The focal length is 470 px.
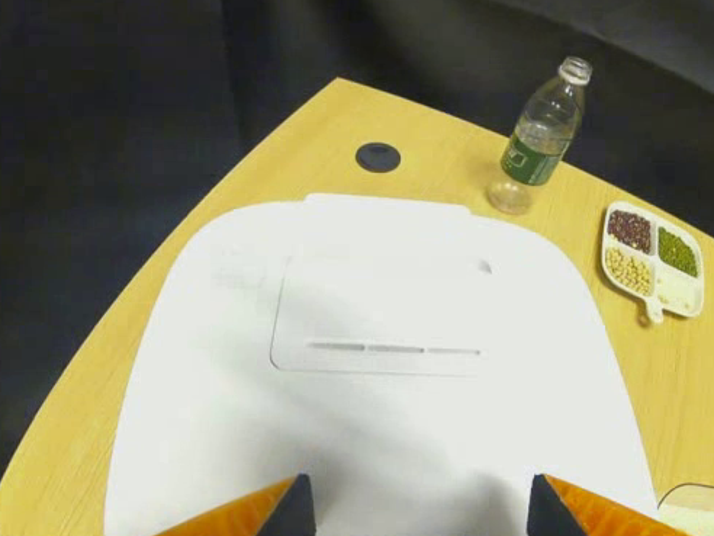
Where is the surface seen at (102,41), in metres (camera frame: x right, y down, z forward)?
(-0.373, -0.358, 0.501)

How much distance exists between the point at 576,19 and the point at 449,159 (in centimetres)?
28.3

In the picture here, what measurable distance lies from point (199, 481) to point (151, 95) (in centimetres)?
67.8

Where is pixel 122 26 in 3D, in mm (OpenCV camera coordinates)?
(-349, -384, 509)

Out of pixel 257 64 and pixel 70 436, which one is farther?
pixel 257 64

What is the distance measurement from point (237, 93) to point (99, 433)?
664 millimetres

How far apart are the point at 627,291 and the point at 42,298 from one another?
2.888ft

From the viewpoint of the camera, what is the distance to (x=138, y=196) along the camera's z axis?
29.22 inches

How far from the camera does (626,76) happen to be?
0.496m

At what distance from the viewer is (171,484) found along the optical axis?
0.157m

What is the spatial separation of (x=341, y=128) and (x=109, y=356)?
1.253ft

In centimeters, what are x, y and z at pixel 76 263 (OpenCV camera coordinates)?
(-49.9, -1.7, 70.8)

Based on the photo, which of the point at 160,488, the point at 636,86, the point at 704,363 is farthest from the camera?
the point at 636,86

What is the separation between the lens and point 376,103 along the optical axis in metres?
0.575

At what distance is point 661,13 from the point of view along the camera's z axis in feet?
1.339

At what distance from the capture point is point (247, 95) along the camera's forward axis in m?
0.774

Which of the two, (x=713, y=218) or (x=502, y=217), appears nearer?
(x=502, y=217)

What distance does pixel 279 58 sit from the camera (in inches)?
27.49

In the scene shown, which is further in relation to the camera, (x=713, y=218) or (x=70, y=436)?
(x=713, y=218)

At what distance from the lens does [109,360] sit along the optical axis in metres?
0.354

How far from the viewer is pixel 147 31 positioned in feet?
1.795

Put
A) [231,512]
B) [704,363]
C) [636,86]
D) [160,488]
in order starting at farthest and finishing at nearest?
1. [636,86]
2. [704,363]
3. [160,488]
4. [231,512]

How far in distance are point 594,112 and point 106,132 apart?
721 millimetres
